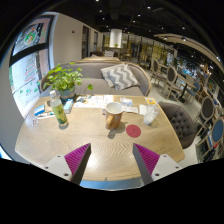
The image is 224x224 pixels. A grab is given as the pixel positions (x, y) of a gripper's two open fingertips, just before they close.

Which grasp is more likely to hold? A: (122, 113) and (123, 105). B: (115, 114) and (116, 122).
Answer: B

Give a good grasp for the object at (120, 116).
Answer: [[104, 115], [123, 116]]

